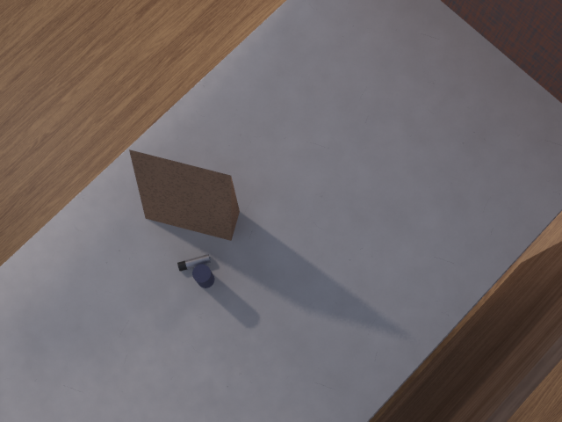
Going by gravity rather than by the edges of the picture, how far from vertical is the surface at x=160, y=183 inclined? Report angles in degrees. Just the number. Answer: 13
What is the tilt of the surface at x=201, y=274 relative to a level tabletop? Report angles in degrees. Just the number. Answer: 0
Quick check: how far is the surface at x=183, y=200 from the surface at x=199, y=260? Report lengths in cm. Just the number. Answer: 11
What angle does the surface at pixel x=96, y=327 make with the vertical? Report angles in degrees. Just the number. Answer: 90
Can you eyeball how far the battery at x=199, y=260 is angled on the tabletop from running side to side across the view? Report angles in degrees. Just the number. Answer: 16
